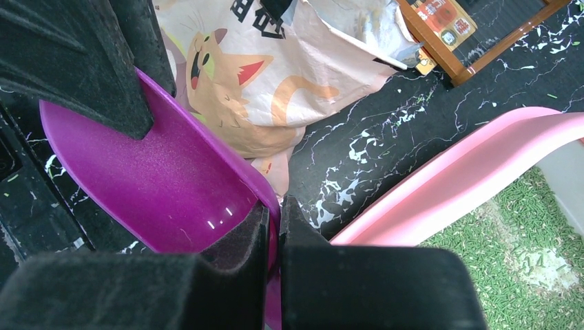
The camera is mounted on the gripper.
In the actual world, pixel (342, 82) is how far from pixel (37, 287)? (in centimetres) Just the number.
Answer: 21.5
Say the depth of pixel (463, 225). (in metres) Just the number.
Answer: 0.352
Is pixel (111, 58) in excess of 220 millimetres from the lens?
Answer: No.
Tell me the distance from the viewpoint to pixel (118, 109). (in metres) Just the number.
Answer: 0.107
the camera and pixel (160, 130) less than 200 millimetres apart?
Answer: Yes.
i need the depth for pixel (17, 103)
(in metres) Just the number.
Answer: 0.361
